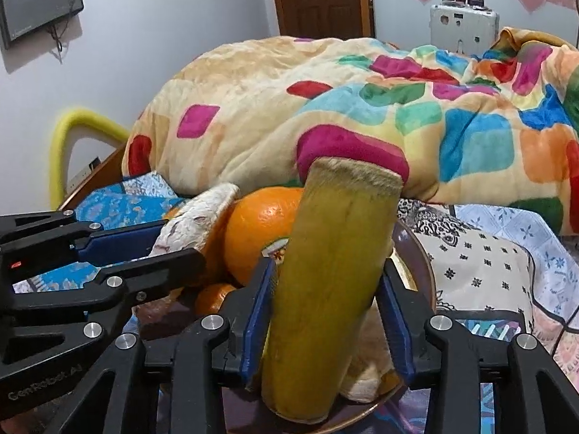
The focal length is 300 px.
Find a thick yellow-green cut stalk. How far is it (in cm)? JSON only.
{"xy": [330, 289], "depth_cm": 9.5}
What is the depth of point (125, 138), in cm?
121.9
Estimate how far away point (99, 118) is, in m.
1.038
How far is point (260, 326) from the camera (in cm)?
8.4
